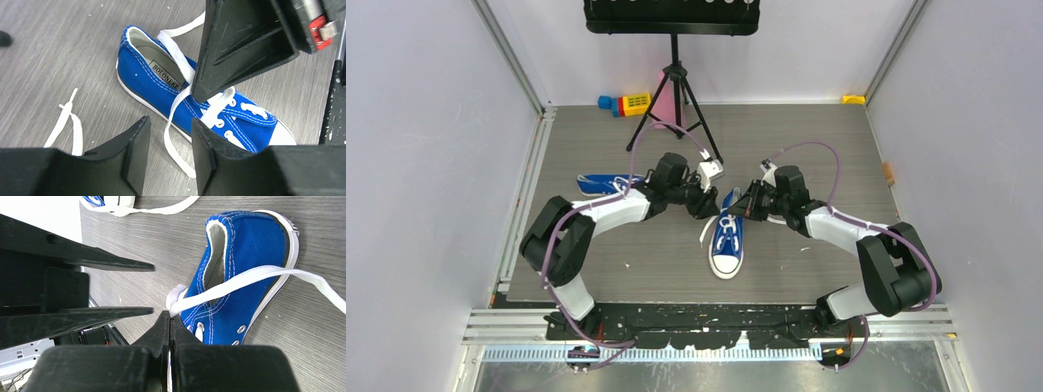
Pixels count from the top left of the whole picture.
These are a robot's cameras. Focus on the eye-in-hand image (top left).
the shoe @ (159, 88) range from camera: 7 in
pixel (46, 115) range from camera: 8 in
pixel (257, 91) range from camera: 10 in
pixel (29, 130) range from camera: 8 in
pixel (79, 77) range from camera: 9 in
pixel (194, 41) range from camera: 10 in
